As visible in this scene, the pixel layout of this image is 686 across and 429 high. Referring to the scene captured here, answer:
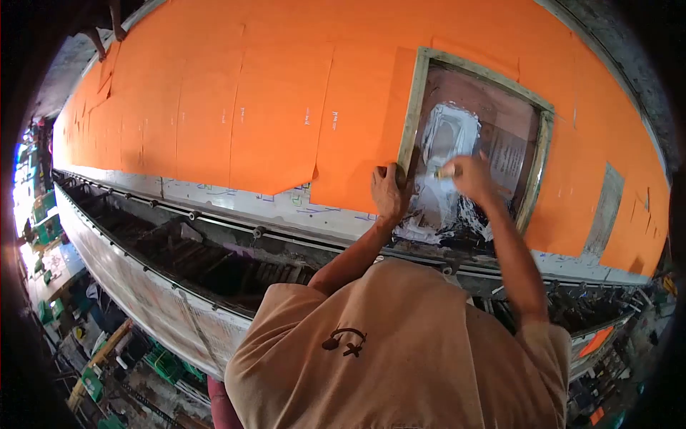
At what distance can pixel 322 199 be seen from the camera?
24.70 inches

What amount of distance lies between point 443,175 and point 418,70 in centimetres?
26.9

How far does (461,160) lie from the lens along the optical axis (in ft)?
1.37

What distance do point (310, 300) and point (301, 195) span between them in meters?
0.38

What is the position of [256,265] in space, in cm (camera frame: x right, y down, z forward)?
(-71.5, 33.7, 153.8)

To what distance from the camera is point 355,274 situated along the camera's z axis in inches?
16.90

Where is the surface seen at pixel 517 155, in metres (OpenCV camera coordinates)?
(0.494, -0.192, 0.490)

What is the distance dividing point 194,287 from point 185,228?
1.17 m

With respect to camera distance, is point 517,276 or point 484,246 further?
point 484,246

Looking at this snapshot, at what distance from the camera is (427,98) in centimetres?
48.4

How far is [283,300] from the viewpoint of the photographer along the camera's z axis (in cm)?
31.4

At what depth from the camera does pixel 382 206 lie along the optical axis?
0.53 m

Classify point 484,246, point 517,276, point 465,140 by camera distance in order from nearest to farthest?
point 517,276
point 465,140
point 484,246

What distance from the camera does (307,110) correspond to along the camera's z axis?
21.05 inches

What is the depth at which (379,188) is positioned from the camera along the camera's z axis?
0.53 meters

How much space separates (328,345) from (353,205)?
455 millimetres

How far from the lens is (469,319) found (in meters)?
0.30

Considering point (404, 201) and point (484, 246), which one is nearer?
point (404, 201)

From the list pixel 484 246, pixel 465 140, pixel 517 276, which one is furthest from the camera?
pixel 484 246

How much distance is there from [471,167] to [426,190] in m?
0.19

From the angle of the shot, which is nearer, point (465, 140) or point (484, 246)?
point (465, 140)

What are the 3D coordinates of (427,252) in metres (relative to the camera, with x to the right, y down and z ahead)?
(0.224, 0.094, 0.614)

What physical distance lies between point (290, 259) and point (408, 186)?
50.80 inches
